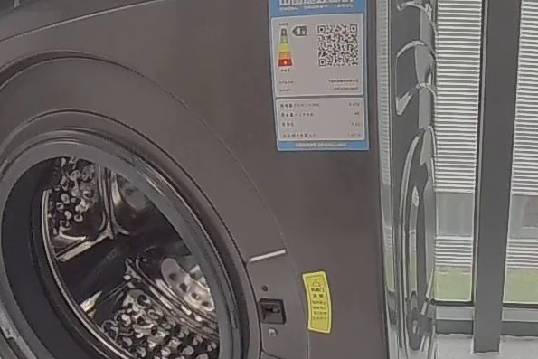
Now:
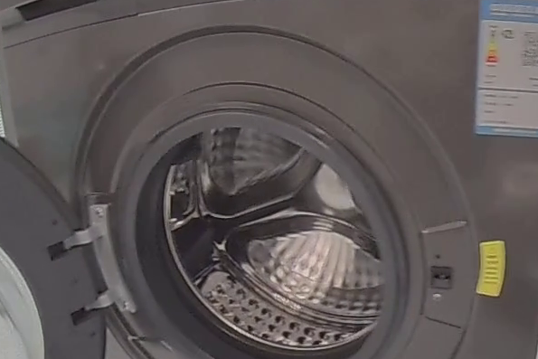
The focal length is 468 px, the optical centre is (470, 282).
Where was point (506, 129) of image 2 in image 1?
[310, 143]
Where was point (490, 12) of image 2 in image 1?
[280, 8]
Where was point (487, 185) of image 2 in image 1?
[297, 209]
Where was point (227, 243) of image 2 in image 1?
[138, 261]
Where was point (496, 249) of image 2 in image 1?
[319, 281]
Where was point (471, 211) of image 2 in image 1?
[286, 238]
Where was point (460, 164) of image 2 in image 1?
[267, 186]
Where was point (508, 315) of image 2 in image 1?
[348, 353]
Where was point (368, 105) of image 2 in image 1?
[174, 125]
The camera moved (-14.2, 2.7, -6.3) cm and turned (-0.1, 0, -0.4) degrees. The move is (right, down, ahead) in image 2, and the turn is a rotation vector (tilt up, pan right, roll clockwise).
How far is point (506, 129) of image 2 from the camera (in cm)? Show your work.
In image 1: (310, 143)
Lens distortion: too large to triangulate
Depth ≈ 37.7 cm
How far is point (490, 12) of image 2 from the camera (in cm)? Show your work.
In image 1: (280, 8)
Lens distortion: too large to triangulate
Depth ≈ 33.6 cm
